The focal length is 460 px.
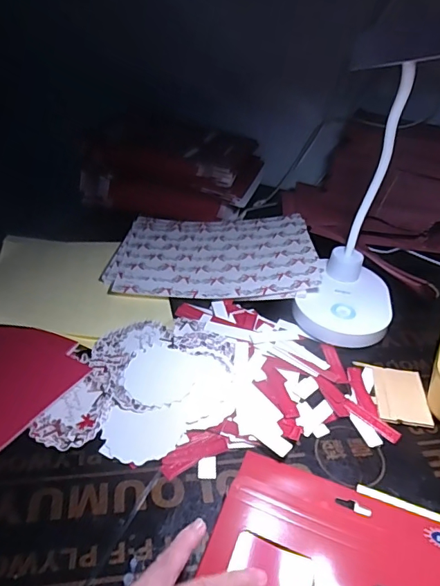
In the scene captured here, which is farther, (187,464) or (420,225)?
(420,225)

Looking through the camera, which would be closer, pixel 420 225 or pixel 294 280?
pixel 294 280

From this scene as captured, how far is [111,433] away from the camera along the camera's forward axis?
41.4cm

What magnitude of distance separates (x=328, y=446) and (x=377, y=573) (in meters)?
0.111

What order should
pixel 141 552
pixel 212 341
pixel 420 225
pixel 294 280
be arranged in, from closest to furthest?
pixel 141 552 → pixel 212 341 → pixel 294 280 → pixel 420 225

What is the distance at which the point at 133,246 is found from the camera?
657 mm

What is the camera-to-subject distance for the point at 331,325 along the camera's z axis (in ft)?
1.768

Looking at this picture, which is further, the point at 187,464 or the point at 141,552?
the point at 187,464

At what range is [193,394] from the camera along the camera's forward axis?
0.445 metres

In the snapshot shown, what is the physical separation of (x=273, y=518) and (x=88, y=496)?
0.484 feet

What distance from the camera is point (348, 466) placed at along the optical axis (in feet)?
1.345

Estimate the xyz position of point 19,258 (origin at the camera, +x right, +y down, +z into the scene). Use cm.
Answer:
(-27.3, -4.7, 62.4)

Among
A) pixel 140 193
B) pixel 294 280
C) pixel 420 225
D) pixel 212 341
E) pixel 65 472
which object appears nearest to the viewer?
pixel 65 472

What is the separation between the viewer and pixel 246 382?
465mm

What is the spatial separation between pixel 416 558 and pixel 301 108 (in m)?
0.756

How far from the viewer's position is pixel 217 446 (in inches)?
16.19

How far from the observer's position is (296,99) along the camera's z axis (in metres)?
0.863

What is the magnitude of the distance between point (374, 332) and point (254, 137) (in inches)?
19.74

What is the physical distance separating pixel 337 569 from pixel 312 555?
20mm

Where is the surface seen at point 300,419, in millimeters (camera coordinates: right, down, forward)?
(78, 122, 442)

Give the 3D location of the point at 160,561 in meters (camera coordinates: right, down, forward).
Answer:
(-0.038, 0.172, 0.294)

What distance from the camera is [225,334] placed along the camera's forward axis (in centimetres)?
52.5

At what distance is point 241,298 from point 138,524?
0.292 metres
